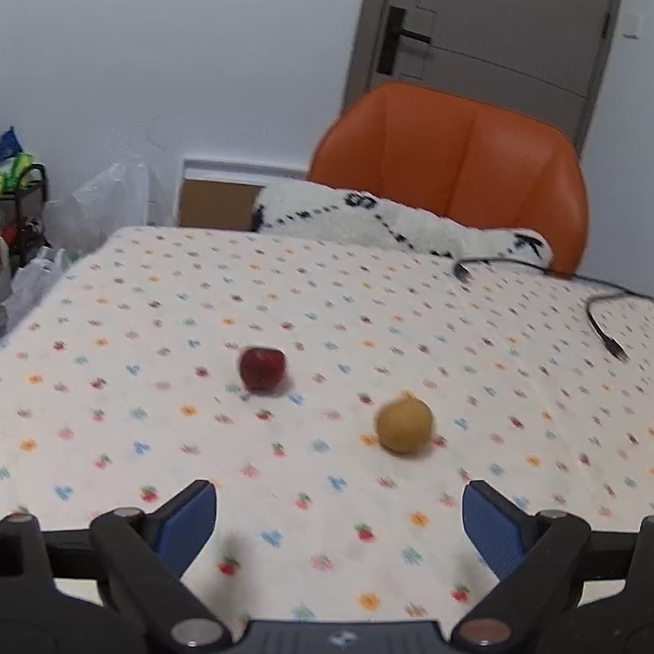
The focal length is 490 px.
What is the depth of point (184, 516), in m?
0.12
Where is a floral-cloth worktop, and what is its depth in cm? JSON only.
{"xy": [149, 340], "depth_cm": 26.9}
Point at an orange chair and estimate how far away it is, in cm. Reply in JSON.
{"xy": [452, 161], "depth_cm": 78.5}
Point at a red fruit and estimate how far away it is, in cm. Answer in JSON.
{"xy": [262, 368], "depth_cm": 24.1}
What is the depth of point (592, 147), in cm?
144.6
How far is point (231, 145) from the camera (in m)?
1.45
